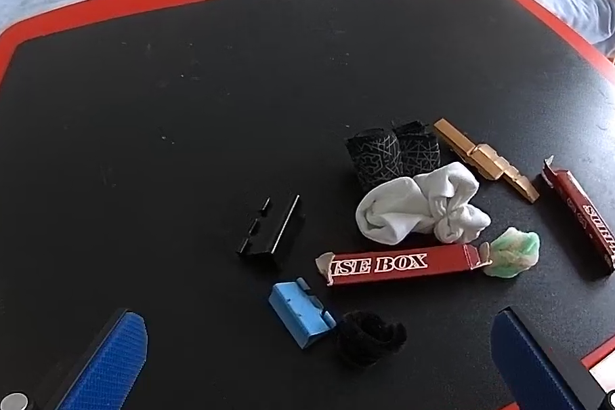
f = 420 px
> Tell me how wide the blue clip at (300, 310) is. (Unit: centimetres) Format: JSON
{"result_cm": 2.1}
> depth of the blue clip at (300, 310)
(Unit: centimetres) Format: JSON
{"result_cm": 19.2}
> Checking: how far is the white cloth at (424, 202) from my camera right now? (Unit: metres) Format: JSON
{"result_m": 0.216}
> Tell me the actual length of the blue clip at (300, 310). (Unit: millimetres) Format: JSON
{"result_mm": 32}
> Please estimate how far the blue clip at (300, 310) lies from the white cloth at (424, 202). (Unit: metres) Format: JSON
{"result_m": 0.085}
